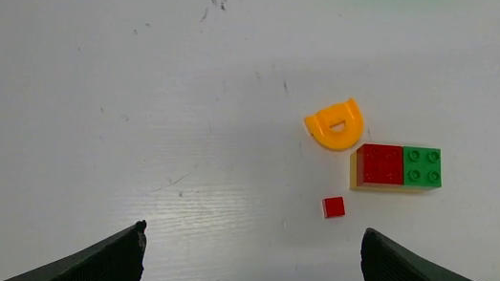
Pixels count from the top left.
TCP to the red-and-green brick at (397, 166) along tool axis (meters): 0.122
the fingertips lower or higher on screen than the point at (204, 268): higher
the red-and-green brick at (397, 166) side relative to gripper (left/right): right
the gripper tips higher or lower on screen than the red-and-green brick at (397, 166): lower
